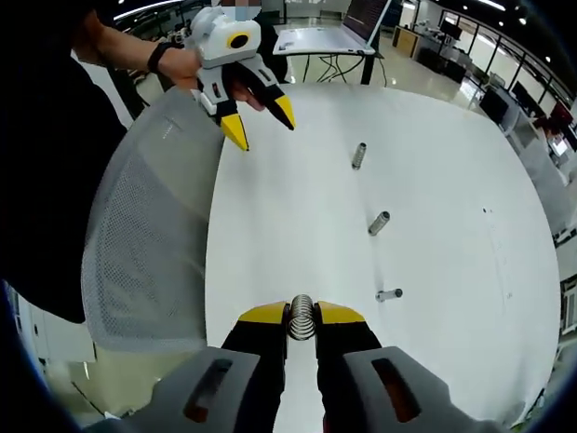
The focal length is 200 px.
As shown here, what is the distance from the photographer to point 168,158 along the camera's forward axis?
12.16 inches

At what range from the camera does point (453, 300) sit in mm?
221

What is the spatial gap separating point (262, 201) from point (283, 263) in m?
0.109

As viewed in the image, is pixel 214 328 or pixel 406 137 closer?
pixel 214 328

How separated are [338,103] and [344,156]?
0.671ft

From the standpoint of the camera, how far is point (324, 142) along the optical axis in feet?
1.246

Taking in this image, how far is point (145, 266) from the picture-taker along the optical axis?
23.5 centimetres

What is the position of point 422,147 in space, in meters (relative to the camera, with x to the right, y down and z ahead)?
(0.317, -0.167, 0.371)

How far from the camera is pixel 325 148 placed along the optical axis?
0.371 m

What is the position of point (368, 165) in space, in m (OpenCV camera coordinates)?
(0.152, -0.099, 0.347)

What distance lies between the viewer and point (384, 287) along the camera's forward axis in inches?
9.78

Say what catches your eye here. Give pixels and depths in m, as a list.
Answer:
- spring [301, 317]: 0.102 m

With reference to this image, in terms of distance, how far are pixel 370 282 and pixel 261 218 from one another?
0.631 feet

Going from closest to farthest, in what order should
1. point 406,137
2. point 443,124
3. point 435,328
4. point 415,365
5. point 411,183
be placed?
point 415,365, point 435,328, point 411,183, point 406,137, point 443,124

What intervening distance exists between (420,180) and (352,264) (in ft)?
0.766

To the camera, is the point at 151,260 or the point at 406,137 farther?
the point at 406,137

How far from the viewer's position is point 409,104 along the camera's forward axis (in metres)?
0.461

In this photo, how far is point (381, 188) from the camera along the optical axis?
0.322 m
